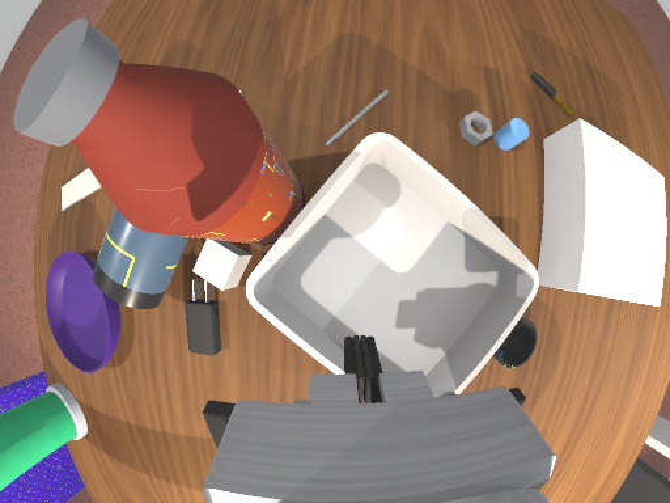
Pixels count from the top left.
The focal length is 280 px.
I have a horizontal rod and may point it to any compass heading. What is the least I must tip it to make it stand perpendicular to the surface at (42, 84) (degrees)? ~90 deg
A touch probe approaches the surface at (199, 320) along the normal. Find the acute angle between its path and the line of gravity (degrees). ~0 deg
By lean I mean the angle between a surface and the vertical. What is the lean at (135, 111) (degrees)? ~28 deg
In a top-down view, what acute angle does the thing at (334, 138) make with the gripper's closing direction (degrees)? ~46 deg
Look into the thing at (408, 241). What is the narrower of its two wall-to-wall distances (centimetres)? ~13.2 centimeters
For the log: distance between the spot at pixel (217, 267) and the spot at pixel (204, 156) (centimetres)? ~13.7 centimeters
